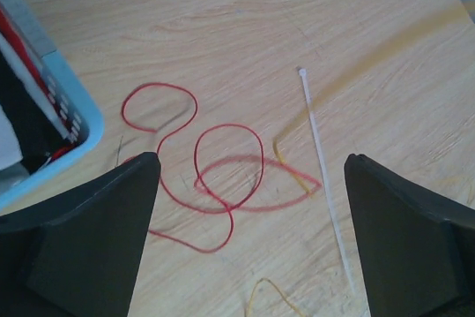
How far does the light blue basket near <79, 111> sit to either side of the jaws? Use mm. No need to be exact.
Left 99 millimetres

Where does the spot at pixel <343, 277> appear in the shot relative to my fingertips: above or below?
Below

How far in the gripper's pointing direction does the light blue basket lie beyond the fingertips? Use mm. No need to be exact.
60 millimetres

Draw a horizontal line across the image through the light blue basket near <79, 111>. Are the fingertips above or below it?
Below

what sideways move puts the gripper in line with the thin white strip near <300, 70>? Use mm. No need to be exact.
Right 66 millimetres

